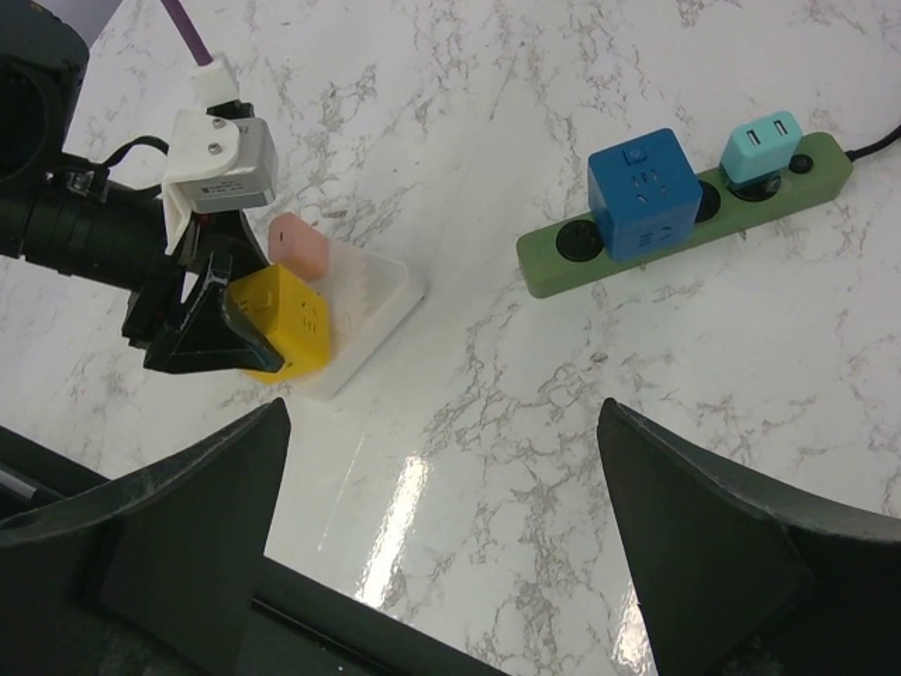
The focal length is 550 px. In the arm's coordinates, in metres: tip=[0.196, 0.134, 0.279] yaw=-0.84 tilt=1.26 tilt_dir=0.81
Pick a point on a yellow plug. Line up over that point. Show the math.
Yellow plug: at (289, 313)
Spot straight below the gripper: (538, 506)
Gap right in the picture ≈ -0.150 m
Gap up in the picture ≈ 0.122 m
Picture right, in the arm's axes = (cos(yaw), sin(yaw)) = (cos(-0.84), sin(-0.84)) = (0.667, -0.745)
Picture up, in the arm's axes = (-sin(yaw), cos(yaw)) = (0.745, 0.667)
Move = gap right × picture right + gap up × picture up = -0.150 × (0.667, -0.745) + 0.122 × (0.745, 0.667) = (-0.009, 0.193) m
New position = tip + move = (0.196, 0.134) + (-0.009, 0.193) = (0.187, 0.327) m
Length of the move = √((-0.009)² + 0.193²) = 0.193 m
Lined up to begin with (within 0.02 m)? 0.193 ≥ 0.02, so no
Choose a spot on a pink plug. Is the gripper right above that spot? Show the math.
Pink plug: at (299, 247)
Spot straight below the gripper: (538, 506)
Gap right in the picture ≈ -0.166 m
Gap up in the picture ≈ 0.194 m
Picture right, in the arm's axes = (cos(yaw), sin(yaw)) = (cos(-0.84), sin(-0.84)) = (0.667, -0.745)
Picture up, in the arm's axes = (-sin(yaw), cos(yaw)) = (0.745, 0.667)
Move = gap right × picture right + gap up × picture up = -0.166 × (0.667, -0.745) + 0.194 × (0.745, 0.667) = (0.034, 0.253) m
New position = tip + move = (0.196, 0.134) + (0.034, 0.253) = (0.230, 0.387) m
Length of the move = √(0.034² + 0.253²) = 0.255 m
Lined up (within 0.02 m)? 0.255 ≥ 0.02, so no
